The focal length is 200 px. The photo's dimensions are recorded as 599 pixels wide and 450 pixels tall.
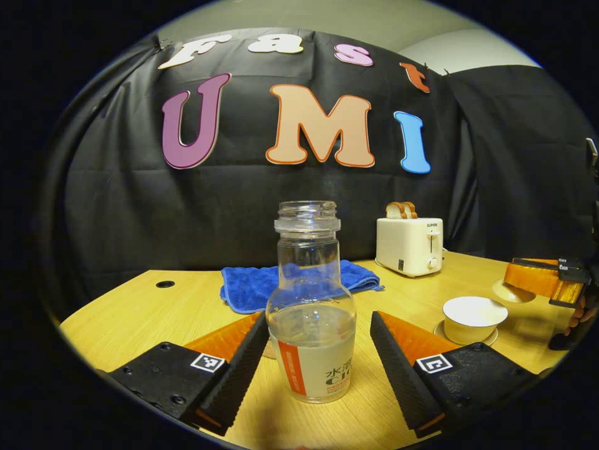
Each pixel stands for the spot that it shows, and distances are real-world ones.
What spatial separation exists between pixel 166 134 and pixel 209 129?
12.7cm

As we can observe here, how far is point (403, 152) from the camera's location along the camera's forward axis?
49.3 cm

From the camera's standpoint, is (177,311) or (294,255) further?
(177,311)

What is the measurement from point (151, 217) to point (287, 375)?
479 mm

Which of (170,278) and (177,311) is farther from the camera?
(170,278)

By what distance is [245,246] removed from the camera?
0.45 m

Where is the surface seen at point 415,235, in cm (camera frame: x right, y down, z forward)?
(21.9, 2.3, 33.4)

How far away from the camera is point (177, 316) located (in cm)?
21.9

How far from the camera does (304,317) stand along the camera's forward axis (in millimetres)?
92

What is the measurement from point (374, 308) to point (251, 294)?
180mm

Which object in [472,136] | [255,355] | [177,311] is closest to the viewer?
[255,355]

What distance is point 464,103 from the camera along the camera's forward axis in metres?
0.46

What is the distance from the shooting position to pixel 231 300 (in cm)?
26.1

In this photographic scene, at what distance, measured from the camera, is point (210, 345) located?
85mm

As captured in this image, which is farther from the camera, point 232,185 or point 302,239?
point 232,185

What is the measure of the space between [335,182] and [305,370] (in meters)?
0.44

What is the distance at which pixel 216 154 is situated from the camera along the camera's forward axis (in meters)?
0.39

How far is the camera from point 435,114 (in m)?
0.49

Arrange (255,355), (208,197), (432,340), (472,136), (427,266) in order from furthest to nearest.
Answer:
(472,136), (208,197), (427,266), (255,355), (432,340)

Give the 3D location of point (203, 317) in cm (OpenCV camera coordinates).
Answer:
(-13.7, 14.2, 22.8)

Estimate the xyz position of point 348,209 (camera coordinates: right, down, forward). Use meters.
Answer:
(0.120, -0.045, 0.479)

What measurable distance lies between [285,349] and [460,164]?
0.79 m

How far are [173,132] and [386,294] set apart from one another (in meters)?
0.59
